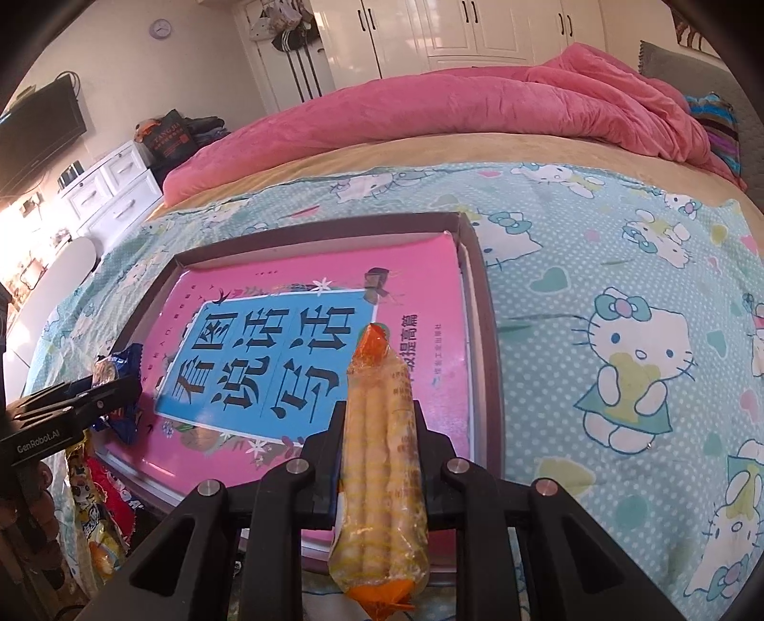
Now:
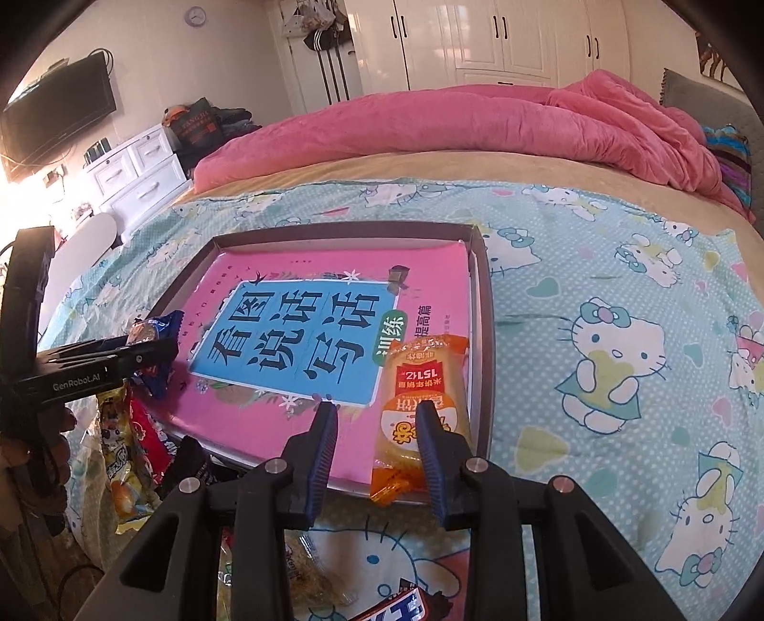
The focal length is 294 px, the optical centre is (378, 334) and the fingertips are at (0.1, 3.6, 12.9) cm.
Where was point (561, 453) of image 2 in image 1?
[585, 485]
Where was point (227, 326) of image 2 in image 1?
[190, 357]
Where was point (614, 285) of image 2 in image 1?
[628, 270]
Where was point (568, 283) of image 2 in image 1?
[578, 272]
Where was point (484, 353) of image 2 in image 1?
[486, 369]
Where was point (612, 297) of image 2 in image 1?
[628, 286]
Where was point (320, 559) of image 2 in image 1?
out of view
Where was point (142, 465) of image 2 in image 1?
[113, 526]
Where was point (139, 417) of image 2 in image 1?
[98, 478]
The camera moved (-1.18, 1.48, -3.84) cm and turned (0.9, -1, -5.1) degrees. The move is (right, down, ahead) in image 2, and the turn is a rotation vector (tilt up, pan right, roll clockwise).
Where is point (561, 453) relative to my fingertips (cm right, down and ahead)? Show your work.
In image 1: (585, 485)
Lens distortion: too large to triangulate
Depth by eye ≈ 13.9 cm
Right of the camera ≈ 10.8 cm
Down from the camera ≈ 7.0 cm
Offset = (right, down, depth) - fingertips = (10.8, 7.0, 13.9) - (0.1, 3.6, 12.9) = (10.7, 3.4, 1.0) cm
Would closing now pinch that exact spot? no
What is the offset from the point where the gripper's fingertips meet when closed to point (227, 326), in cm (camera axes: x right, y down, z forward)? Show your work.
In image 1: (190, 357)
Lens distortion: too large to triangulate
Depth by eye ≈ 24.2 cm
Right of the camera ≈ -13.8 cm
Down from the camera ≈ -0.7 cm
Offset = (right, down, depth) - fingertips = (-13.8, -0.7, 24.2) - (0.1, 3.6, 12.9) = (-13.9, -4.3, 11.3) cm
Would closing now pinch that exact spot? no
